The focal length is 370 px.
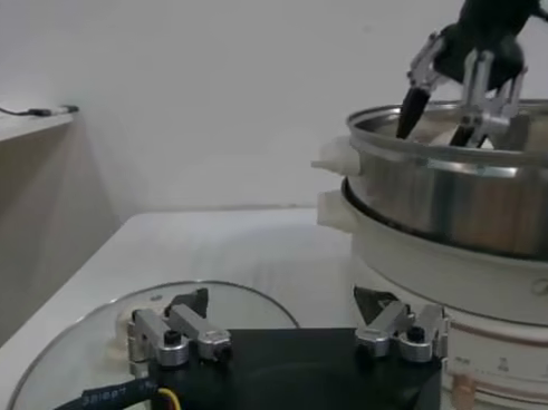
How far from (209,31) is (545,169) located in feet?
1.851

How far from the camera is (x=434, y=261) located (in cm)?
28.8

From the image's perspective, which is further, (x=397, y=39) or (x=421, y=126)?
(x=397, y=39)

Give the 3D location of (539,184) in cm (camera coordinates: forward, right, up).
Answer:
(23.1, 16.5, 1.3)

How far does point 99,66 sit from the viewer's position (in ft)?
2.158

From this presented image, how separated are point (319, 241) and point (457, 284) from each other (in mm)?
327

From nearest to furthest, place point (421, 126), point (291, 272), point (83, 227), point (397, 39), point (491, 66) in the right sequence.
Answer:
point (491, 66) → point (421, 126) → point (291, 272) → point (397, 39) → point (83, 227)

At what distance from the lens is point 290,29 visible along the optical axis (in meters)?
0.625

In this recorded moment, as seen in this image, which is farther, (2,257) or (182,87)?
(2,257)

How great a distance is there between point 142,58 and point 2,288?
62.7 centimetres

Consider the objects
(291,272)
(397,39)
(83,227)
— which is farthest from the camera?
(83,227)

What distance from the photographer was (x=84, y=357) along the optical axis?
37.4cm

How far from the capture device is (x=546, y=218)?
0.237m

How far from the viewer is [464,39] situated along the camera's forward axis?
1.019 ft

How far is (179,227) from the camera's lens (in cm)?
67.4

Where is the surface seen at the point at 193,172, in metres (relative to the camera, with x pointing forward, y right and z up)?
(0.723, -0.160, 0.065)

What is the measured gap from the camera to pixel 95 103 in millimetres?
681

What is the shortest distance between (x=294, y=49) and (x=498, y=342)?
0.534 m

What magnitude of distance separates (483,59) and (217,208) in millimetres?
554

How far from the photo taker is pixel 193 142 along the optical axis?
0.702 m

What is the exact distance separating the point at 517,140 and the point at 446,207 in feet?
0.795

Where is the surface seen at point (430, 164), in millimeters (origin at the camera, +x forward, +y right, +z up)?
(264, 111, 29)

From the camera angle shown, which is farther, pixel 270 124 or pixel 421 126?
pixel 270 124
